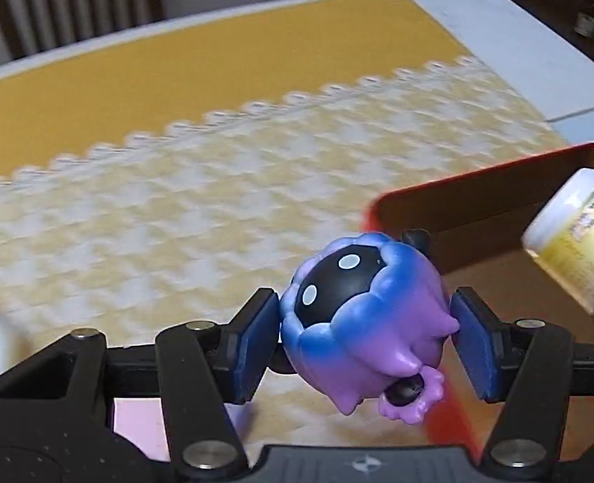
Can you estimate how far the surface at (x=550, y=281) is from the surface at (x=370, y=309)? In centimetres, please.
24.4 cm.
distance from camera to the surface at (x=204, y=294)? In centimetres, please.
33.3 cm.
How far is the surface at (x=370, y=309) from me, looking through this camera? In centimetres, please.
12.6 cm.
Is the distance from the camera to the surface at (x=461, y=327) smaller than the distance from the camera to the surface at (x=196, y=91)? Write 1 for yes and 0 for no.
1
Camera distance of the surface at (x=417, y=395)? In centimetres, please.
13.6 cm.
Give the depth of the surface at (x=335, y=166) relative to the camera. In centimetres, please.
39.5 cm.
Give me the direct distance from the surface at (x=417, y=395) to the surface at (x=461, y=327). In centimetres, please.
2.3 cm.
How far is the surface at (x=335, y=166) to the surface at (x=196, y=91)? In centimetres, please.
15.9 cm.
